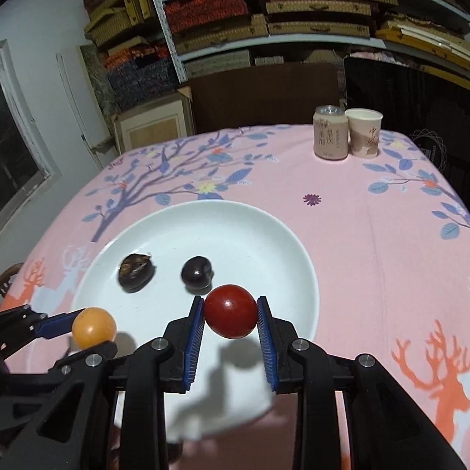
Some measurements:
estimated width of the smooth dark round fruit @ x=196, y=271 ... 0.031 m
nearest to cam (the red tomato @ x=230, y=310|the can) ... the red tomato
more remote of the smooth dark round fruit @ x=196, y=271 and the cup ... the cup
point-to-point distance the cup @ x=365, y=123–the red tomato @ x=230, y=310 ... 0.376 m
